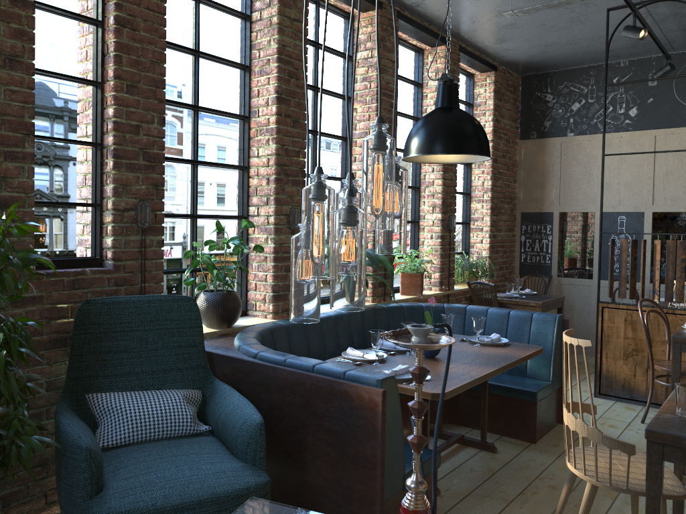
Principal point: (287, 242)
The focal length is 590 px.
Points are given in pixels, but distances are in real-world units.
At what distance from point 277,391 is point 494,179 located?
480 centimetres

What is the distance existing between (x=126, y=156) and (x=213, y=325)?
3.74 ft

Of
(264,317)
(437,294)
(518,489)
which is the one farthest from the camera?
(437,294)

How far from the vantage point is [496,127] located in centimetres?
669

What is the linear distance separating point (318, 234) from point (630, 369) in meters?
4.64

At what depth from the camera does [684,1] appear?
4.81m

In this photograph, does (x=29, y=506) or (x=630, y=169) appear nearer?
(x=29, y=506)

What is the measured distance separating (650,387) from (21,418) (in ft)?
14.3

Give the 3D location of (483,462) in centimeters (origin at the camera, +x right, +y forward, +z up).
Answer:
(122, 364, -137)

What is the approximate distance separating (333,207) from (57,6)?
218 centimetres

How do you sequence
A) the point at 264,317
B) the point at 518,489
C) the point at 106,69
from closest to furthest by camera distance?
the point at 106,69
the point at 518,489
the point at 264,317

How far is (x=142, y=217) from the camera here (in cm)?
304

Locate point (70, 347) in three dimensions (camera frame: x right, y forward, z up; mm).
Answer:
(-991, 2708, -483)

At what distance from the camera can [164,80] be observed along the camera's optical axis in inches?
125

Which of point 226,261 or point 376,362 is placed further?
point 226,261

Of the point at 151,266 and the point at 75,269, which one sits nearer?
the point at 75,269

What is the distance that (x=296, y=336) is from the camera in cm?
380

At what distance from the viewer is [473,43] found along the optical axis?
6.01 m

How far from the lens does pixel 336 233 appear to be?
50.5 inches

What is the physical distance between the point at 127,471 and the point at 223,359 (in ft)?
2.80

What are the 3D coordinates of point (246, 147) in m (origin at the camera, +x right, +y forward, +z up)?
(-0.28, 4.04, 0.64)

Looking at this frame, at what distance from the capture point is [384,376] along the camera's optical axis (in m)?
2.48

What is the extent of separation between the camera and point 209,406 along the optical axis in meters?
2.82
